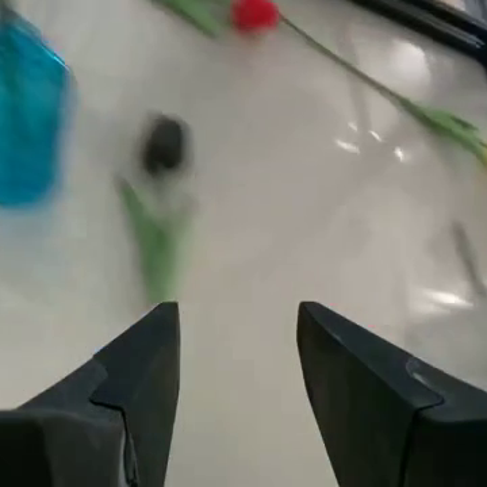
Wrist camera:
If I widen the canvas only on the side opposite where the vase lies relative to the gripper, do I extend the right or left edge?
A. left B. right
B. right
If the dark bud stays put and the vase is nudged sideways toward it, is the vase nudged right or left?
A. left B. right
B. right
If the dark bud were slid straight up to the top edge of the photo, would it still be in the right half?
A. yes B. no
B. no
